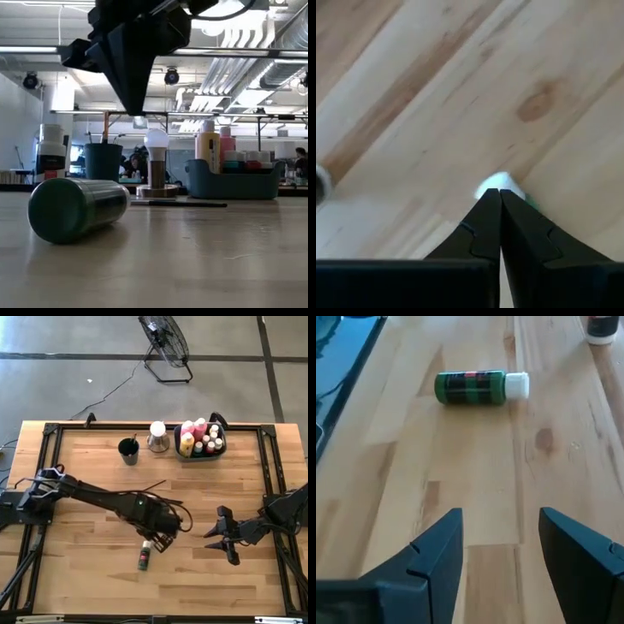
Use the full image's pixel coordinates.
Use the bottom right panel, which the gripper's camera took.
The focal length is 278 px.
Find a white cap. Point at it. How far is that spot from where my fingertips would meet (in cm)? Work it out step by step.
Where the fingertips would meet: pixel (506, 517), depth ≈ 10.9 cm
White cap: pixel (517, 386), depth ≈ 27.8 cm
Ahead = object depth - fingertip depth = 27.8 - 10.9 = 16.9 cm
Right of the fingertips ≈ 2.7 cm
Down from the fingertips ≈ -10.2 cm
Distance = √(ahead² + right² + down²) = √(16.9² + 2.7² + (-10.2)²) = 19.9 cm
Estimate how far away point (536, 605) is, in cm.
18.3
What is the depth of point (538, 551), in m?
0.203
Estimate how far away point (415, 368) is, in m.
0.381
